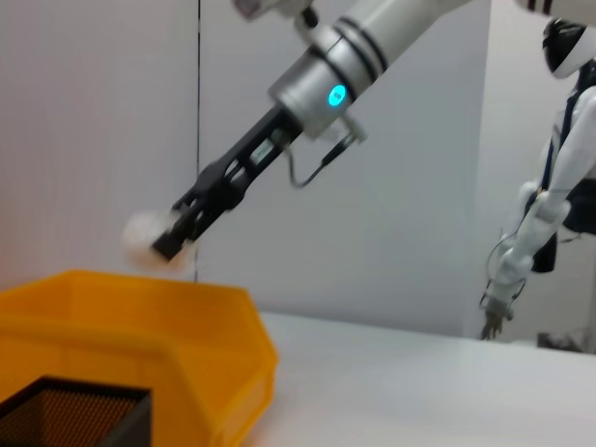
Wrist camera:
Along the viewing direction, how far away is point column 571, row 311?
The depth of point column 571, row 311 is 2419 mm.

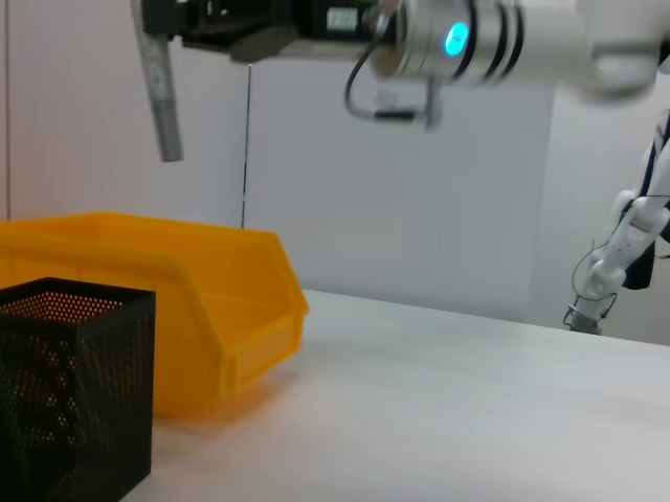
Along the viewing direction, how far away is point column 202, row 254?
The depth of point column 202, row 254 is 539 mm.

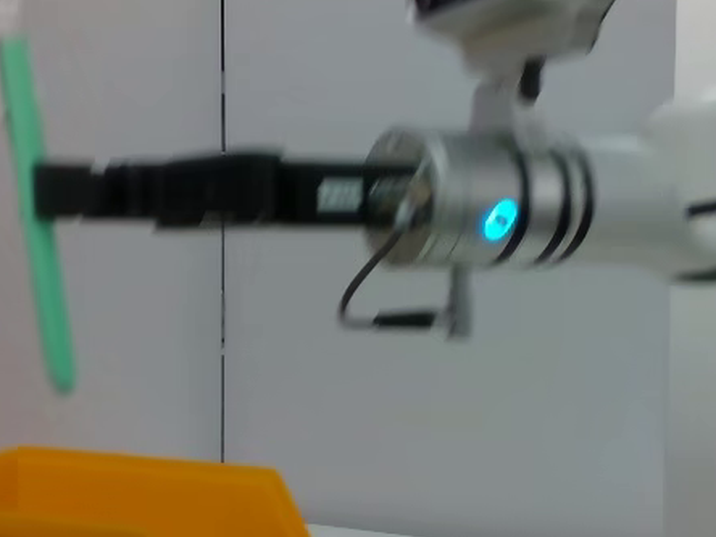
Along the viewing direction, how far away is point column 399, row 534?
The depth of point column 399, row 534 is 849 mm.

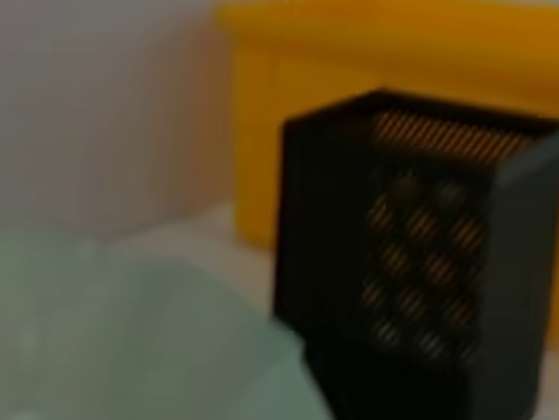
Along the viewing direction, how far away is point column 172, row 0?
The depth of point column 172, row 0 is 571 mm.

